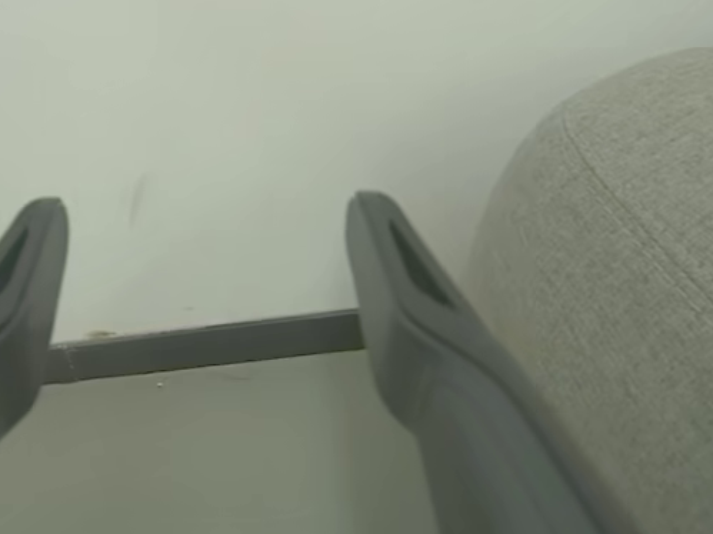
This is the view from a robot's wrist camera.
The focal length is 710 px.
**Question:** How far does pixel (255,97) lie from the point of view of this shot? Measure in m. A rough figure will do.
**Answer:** ~0.52 metres

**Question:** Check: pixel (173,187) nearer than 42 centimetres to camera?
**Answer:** no

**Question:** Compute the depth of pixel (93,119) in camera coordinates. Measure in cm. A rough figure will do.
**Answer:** ~51 centimetres

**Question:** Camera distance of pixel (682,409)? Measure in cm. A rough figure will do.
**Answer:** ~23 centimetres

